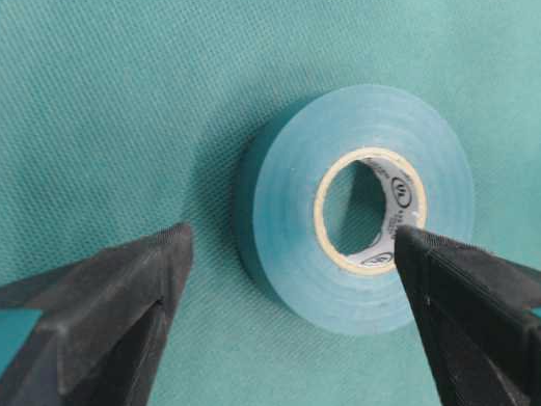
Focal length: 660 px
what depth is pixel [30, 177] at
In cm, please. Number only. 17.0
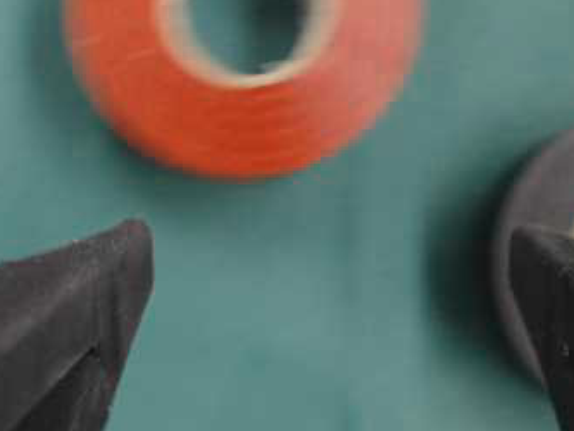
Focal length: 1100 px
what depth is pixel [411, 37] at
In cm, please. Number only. 23.9
